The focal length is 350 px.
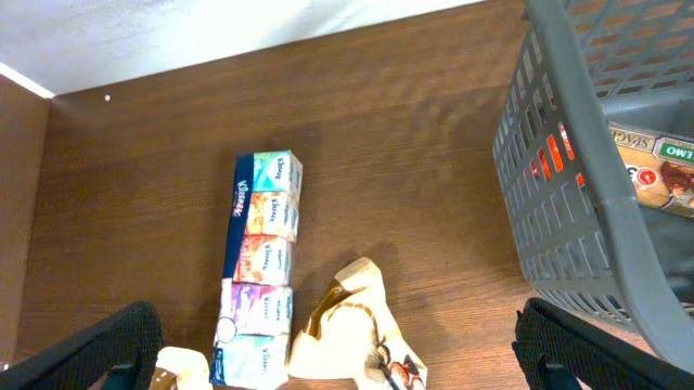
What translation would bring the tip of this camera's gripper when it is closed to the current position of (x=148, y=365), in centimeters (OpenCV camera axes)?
(-5.0, 1.0, -0.7)

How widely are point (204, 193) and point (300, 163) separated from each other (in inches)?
5.92

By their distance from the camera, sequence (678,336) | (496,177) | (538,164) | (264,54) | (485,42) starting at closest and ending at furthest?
(678,336), (538,164), (496,177), (485,42), (264,54)

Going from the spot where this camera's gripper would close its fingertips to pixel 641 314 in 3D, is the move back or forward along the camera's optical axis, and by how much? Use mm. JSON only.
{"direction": "forward", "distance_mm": 47}

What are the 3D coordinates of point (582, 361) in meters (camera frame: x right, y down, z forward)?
(0.048, 0.034, 0.072)

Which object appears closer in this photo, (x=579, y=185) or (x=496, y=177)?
(x=579, y=185)

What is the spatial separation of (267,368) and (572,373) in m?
0.35

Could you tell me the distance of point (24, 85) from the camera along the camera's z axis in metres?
0.56

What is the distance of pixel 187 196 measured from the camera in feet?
1.66

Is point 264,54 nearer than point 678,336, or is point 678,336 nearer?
point 678,336

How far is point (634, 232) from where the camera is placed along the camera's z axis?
151mm

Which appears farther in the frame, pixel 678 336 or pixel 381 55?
pixel 381 55

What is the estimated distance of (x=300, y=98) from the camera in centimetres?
52.7

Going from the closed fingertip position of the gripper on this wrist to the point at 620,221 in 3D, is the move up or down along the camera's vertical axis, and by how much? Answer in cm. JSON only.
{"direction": "up", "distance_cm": 2.2}

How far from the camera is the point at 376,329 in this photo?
1.268ft

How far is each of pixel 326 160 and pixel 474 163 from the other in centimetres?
19.7

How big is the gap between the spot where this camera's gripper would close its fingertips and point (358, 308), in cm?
30.3

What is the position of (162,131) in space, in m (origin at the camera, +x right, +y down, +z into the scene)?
(-0.290, -0.100, 0.546)

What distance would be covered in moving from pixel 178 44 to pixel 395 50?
0.33 metres

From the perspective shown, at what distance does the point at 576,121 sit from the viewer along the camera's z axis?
0.17 m

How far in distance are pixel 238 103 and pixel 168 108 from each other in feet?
0.39

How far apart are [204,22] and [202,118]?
13.8 centimetres

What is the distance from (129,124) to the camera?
56.0cm

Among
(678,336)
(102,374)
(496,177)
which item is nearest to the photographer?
(102,374)

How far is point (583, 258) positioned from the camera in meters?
0.22

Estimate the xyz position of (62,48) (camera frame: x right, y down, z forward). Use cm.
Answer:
(-41.9, -21.7, 51.1)

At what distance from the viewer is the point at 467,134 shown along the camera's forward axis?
47.2cm
